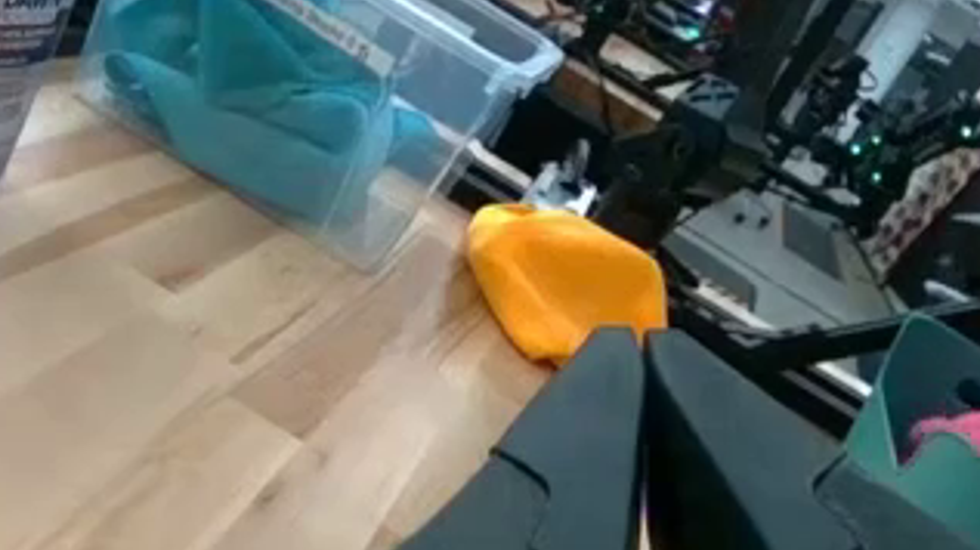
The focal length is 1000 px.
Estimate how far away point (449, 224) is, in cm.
73.4
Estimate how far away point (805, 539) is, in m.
0.063
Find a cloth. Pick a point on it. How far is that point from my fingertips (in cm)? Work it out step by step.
Where the fingertips would meet: pixel (651, 381), depth ≈ 11.0 cm
Cloth: pixel (567, 279), depth ≈ 63.0 cm
Forward = object depth - fingertip depth = 63.0 - 11.0 = 52.0 cm
Right of the fingertips ≈ -0.4 cm
Down from the fingertips ≈ 2.7 cm
Total distance = √(forward² + right² + down²) = √(52.0² + (-0.4)² + 2.7²) = 52.1 cm
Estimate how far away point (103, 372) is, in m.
0.381
